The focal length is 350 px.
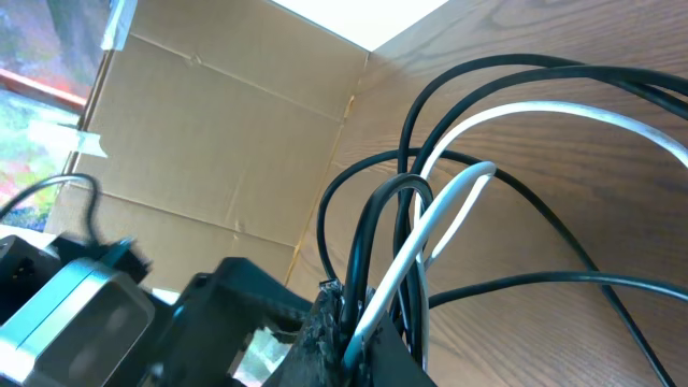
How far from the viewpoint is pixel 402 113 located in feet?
2.21

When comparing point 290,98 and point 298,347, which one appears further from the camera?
point 290,98

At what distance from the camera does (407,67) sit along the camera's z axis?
718mm

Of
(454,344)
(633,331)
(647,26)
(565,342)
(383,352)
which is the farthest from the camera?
(454,344)

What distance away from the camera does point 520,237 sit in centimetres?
33.9

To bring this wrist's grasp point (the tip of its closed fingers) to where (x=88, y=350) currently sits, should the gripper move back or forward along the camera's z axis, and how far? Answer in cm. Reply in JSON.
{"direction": "forward", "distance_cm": 4.3}

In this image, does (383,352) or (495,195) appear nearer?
(383,352)

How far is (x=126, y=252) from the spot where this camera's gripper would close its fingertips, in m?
0.11

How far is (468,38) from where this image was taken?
546mm

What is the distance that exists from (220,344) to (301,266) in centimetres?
74.6

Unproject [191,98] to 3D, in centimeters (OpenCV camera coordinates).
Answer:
(-37.3, -23.4, 87.2)

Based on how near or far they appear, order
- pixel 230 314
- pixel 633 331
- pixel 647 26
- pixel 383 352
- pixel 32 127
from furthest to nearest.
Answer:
pixel 32 127 > pixel 647 26 > pixel 633 331 > pixel 230 314 > pixel 383 352

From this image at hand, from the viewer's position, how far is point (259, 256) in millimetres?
966

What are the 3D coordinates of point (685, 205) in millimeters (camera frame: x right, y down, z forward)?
(230, 10, 230)

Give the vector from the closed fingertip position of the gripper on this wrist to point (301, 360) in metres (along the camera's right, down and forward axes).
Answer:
(-0.006, -0.006, -0.036)

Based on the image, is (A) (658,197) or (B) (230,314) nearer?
(B) (230,314)

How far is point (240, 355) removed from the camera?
8.08 inches

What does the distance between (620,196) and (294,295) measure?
261 mm

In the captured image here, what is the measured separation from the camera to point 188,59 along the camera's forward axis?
2.823 feet

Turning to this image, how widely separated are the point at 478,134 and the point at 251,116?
2.107 ft

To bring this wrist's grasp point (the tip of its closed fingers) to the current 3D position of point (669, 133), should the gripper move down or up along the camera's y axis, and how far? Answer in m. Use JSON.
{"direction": "up", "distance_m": 0.077}

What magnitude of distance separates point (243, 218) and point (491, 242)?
2.336ft

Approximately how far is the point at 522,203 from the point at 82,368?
0.36 m

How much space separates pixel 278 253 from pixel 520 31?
77.3 centimetres

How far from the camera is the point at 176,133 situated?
870 mm

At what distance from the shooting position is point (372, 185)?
0.69 meters

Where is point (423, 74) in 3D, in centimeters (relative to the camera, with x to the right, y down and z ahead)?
(15.3, -21.6, 64.5)
